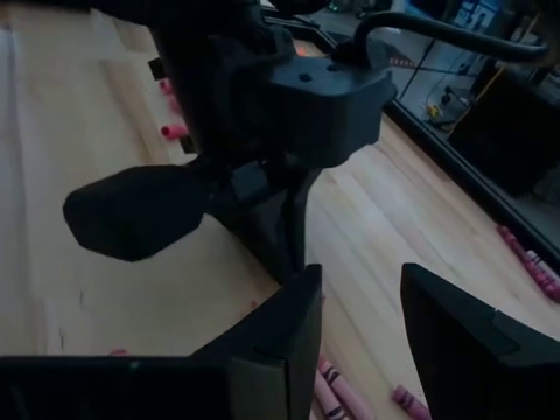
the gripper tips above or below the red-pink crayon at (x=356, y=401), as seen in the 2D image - above
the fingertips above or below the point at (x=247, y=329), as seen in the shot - above
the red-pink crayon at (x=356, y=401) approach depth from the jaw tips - 57 mm
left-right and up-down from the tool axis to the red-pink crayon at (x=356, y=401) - right: 5 mm / down: 109 mm
